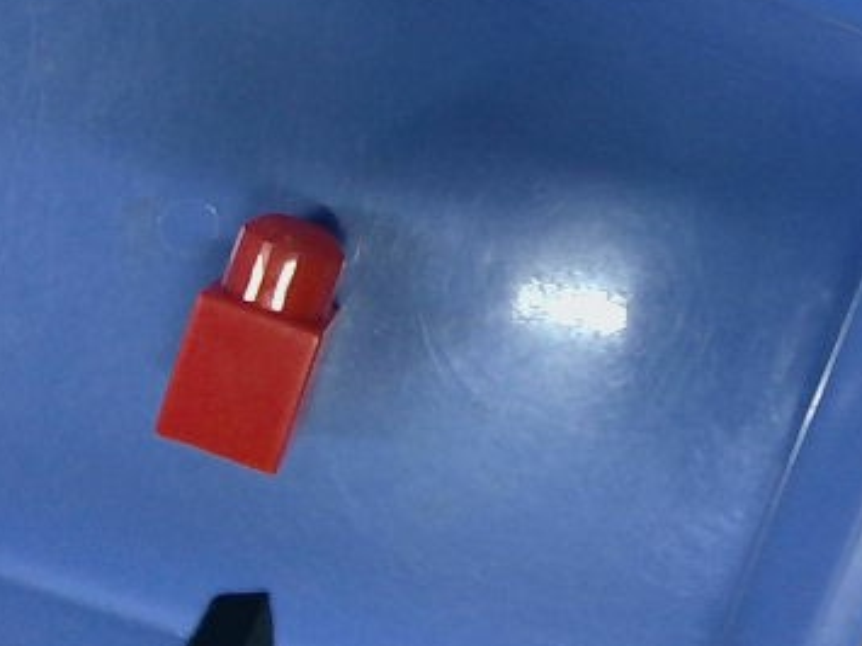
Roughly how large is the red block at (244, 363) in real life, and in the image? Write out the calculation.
Actual size: about 5.8 cm
Edge pixels: (215, 452), (294, 219)
Size in the image = sqrt((294 - 215)^2 + (452 - 219)^2) = 246 px
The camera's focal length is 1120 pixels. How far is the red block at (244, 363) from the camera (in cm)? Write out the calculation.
Depth = focal length * actual size / size in the image = 1120 * 5.8 / 246 = 26.4 cm
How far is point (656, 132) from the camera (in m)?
0.291
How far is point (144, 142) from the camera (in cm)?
28.9
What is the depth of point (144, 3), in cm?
28.4
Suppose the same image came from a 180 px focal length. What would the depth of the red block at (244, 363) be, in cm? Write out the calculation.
Depth = focal length * actual size / size in the image = 180 * 5.8 / 246 = 4.2 cm
